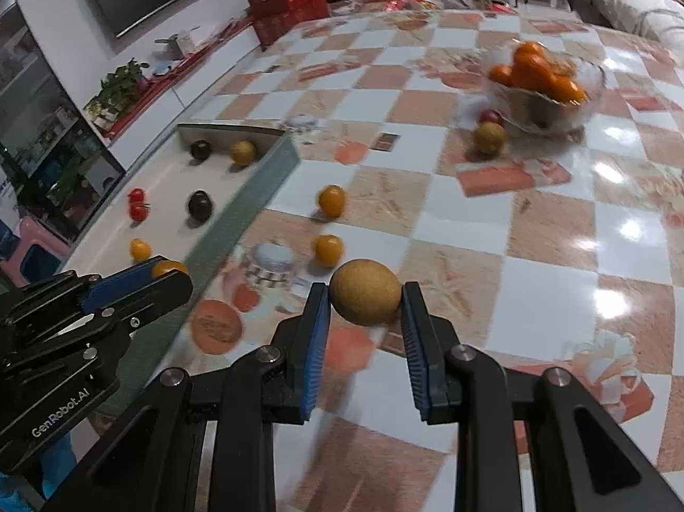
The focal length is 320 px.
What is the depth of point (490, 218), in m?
0.213
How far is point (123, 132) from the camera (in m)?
1.408
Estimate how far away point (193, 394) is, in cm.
6.4
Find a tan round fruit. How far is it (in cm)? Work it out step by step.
Location: (364, 288)
Opposite edges: (329, 292), (400, 292)
Size in pixels = 400 - 329 = 71 px
Real size ≈ 2.5 cm
Distance = focal length × real size / size in pixels = 320 × 2.5 / 71 = 11.3 cm
